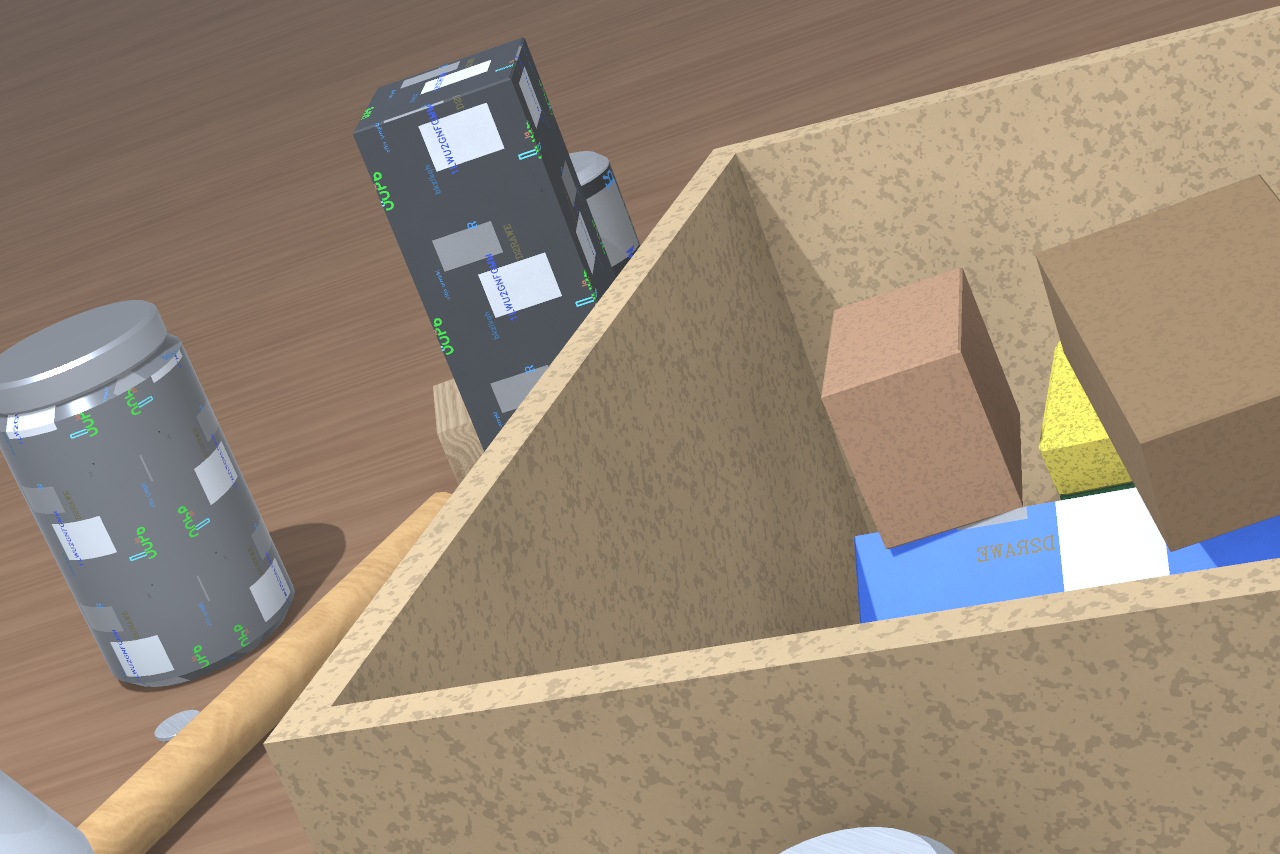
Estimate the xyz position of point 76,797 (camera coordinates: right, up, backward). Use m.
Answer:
(-0.229, -0.151, -0.943)

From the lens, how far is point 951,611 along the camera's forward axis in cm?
46.2

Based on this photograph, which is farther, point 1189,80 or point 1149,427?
point 1189,80

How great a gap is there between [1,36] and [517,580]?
10.075 ft

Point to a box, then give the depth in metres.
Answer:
[923,409], 0.735 metres

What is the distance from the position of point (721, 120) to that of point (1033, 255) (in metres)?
0.77

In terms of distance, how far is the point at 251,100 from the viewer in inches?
88.54

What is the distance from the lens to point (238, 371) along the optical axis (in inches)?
55.84

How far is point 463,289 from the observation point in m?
0.92

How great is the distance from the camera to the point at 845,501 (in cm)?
86.1

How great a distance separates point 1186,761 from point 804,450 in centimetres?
38.9

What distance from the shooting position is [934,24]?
1.59 meters

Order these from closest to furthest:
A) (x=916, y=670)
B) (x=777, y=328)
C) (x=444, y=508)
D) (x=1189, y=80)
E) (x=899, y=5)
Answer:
(x=916, y=670)
(x=444, y=508)
(x=1189, y=80)
(x=777, y=328)
(x=899, y=5)

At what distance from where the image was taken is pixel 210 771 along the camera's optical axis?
35.15 inches

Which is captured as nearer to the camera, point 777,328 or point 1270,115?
point 1270,115

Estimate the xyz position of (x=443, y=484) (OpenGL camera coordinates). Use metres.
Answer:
(-0.095, -0.028, -1.120)

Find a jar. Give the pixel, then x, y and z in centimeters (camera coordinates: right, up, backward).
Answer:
(139,495), at (-21.1, -2.9, -97.4)

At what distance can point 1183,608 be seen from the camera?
1.423 ft

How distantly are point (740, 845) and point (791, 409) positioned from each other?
1.150 ft
